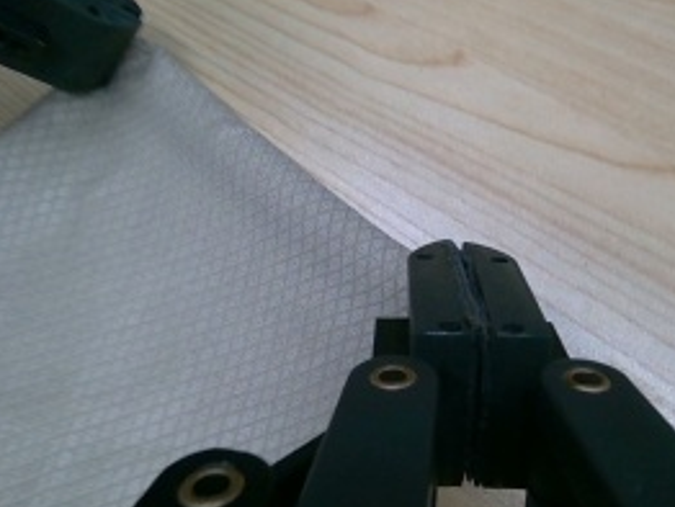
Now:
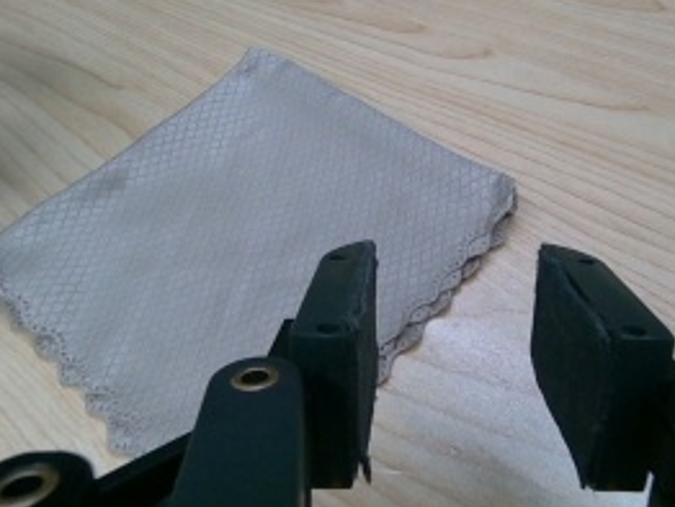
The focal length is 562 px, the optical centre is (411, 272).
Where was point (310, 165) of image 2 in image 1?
[185, 240]
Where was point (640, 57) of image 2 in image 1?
[671, 82]
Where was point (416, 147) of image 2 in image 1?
[342, 219]
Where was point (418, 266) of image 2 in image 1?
hidden
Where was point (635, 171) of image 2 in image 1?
[655, 279]
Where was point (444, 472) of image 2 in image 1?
out of view
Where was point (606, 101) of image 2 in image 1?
[620, 154]
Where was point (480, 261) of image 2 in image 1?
hidden
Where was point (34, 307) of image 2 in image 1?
out of view
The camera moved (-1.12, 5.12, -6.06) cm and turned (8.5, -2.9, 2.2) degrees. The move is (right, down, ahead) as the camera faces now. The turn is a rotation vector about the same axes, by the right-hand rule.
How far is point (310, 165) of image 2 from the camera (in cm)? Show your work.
Match in image 1: (185, 240)
Lens distortion: small
With the camera's turn undone = (185, 240) rotated by (-8.5, 2.9, -2.2) degrees = (217, 331)
Shift in y = 331 - 165 = 166 px
Pixels from centre = 331 - 272 = 59 px
Depth = (focal length * move down - pixels from centre * move ahead) / shift = (562 * 5.12 - 59 * (-6.06)) / 166 = (2877.44 - (-357.54)) / 166 = 3234.98 / 166 = 19.5 cm
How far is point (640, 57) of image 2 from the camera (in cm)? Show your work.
Match in image 1: (671, 82)
Lens distortion: small
With the camera's turn undone = (671, 82) rotated by (-8.5, 2.9, -2.2) degrees = (689, 158)
Shift in y = 158 - 57 = 101 px
Pixels from centre = 158 - 272 = -114 px
Depth = (focal length * move down - pixels from centre * move ahead) / shift = (562 * 5.12 - (-114) * (-6.06)) / 101 = (2877.44 - 690.84) / 101 = 2186.6 / 101 = 21.6 cm
